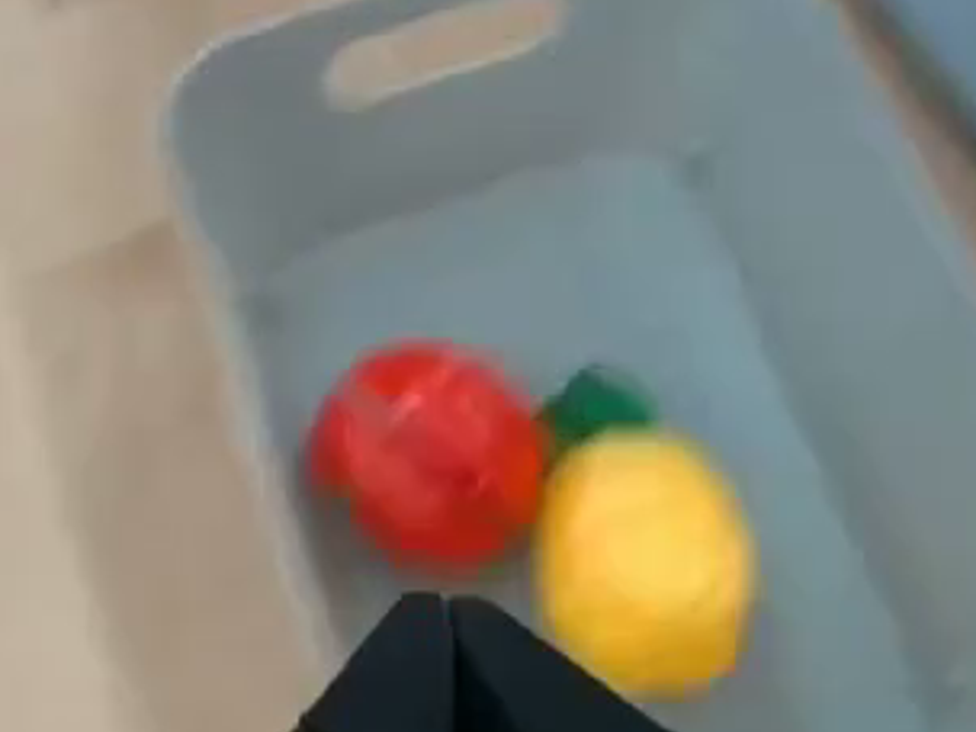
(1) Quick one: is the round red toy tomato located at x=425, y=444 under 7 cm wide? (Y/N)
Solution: Y
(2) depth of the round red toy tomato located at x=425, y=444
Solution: About 0.227 m
